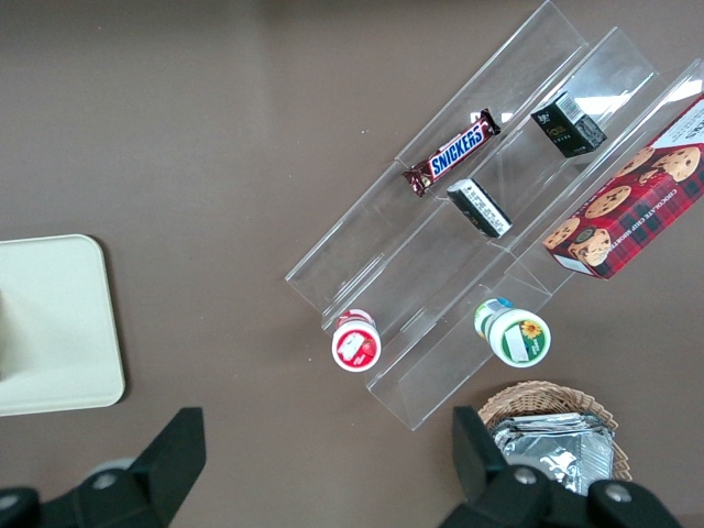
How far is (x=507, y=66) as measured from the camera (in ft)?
1.906

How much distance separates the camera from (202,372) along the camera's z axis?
626 mm

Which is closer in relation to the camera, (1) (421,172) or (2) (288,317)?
(1) (421,172)

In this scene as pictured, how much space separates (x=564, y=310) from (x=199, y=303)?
0.514m

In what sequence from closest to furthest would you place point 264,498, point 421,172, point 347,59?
point 421,172 → point 347,59 → point 264,498

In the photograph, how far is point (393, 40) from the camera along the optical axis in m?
0.579

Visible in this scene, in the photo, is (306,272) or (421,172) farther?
(306,272)

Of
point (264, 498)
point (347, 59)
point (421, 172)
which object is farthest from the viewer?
point (264, 498)

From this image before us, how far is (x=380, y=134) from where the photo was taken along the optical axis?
0.592 m

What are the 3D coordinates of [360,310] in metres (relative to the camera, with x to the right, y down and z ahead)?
(0.002, 0.062, 0.542)

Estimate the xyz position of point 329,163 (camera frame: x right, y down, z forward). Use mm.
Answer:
(-40, -133, 596)

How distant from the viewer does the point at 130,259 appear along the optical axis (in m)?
0.607

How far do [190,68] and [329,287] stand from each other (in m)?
0.344

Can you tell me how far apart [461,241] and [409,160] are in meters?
0.133

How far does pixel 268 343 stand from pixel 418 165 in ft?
1.055

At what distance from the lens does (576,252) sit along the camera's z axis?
0.384m

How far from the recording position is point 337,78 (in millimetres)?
583

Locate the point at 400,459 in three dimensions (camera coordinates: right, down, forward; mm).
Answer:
(62, 293, 645)

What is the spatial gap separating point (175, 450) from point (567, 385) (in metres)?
0.631

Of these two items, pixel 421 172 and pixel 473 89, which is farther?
pixel 473 89

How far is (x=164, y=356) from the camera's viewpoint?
0.624 m

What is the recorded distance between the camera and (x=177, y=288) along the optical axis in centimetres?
61.2

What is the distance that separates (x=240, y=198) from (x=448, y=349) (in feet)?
1.132
